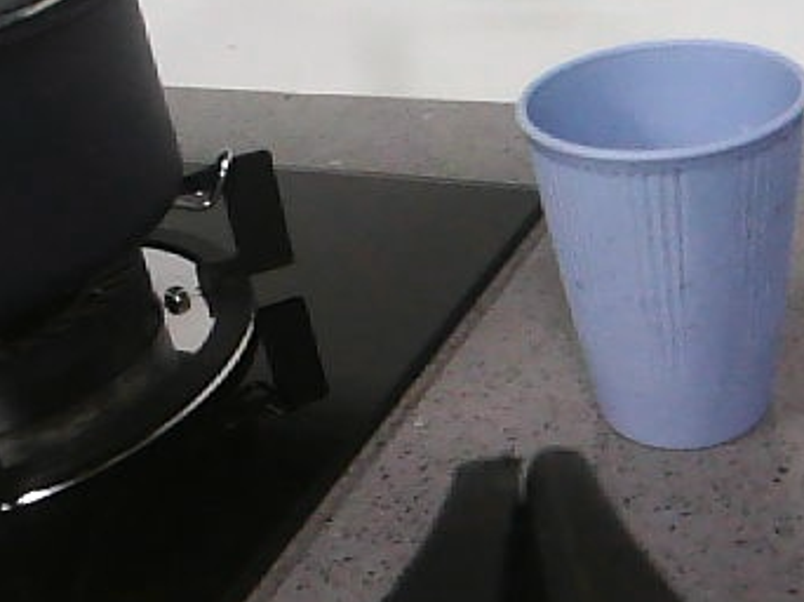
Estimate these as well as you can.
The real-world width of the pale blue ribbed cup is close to 7 cm.
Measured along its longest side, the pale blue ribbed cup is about 12 cm.
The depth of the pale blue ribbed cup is 30 cm.
